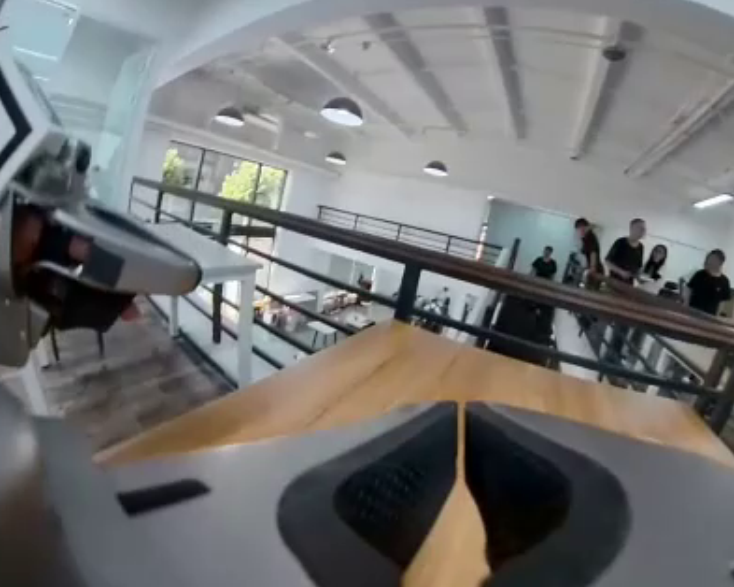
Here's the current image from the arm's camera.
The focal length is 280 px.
Which is closer to where the photo was taken from, pixel (395, 17) or pixel (381, 402)? pixel (381, 402)
how far is pixel (301, 227) from pixel (637, 36) in real life 3.61 metres
Depth to pixel (465, 88), please. 4.02 metres
